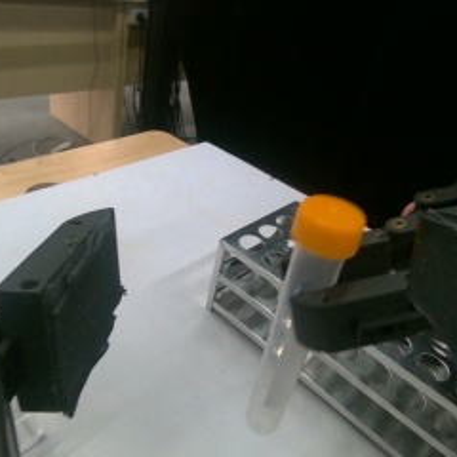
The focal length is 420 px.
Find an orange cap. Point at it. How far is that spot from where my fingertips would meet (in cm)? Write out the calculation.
Where the fingertips would meet: at (257, 255), depth ≈ 11.4 cm
Orange cap: at (330, 219), depth ≈ 12.2 cm
Ahead = object depth - fingertip depth = 12.2 - 11.4 = 0.8 cm
Right of the fingertips ≈ 2.2 cm
Down from the fingertips ≈ -1.0 cm
Total distance = sqrt(ahead^2 + right^2 + down^2) = sqrt(0.8^2 + 2.2^2 + (-1.0)^2) = 2.5 cm
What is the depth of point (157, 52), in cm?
142.5
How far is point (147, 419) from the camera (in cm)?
25.8
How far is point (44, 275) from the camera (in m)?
0.075
